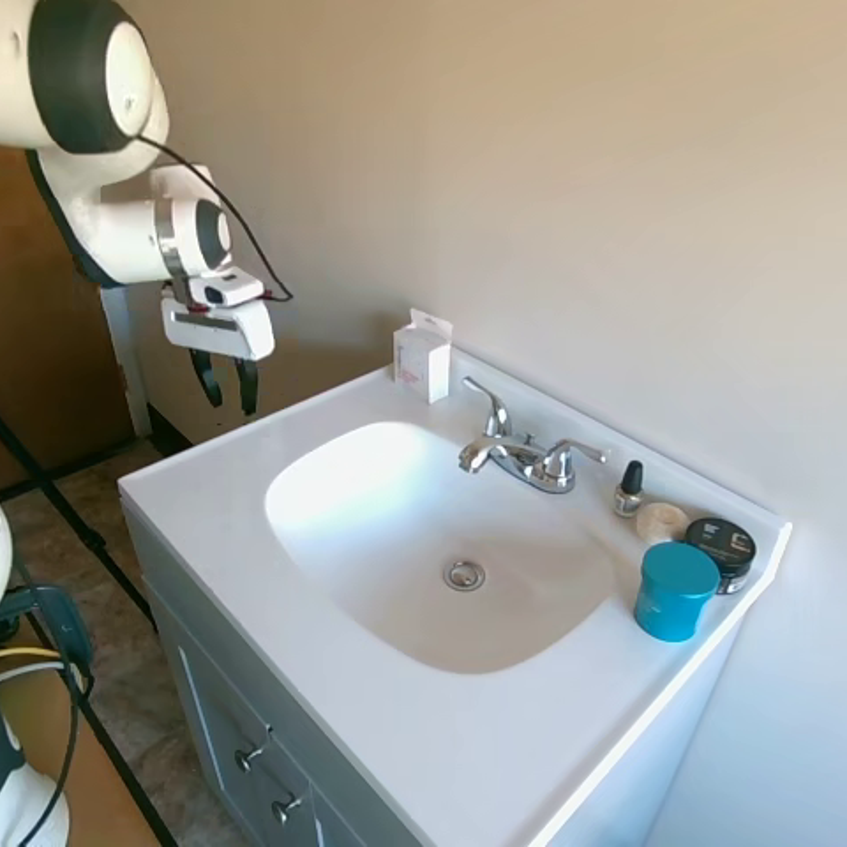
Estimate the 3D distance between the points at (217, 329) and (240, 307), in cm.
6.3
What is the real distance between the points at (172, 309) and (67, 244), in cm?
23.9
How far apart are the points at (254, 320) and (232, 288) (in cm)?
5.0
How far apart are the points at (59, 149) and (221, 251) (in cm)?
24.5
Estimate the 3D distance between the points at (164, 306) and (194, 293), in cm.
11.7
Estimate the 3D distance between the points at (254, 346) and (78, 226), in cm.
25.9
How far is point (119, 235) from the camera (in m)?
0.80
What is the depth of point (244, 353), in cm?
94.5
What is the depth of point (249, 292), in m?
0.92
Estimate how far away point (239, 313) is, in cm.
91.1
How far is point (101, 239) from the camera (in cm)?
78.8
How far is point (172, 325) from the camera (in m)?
1.02
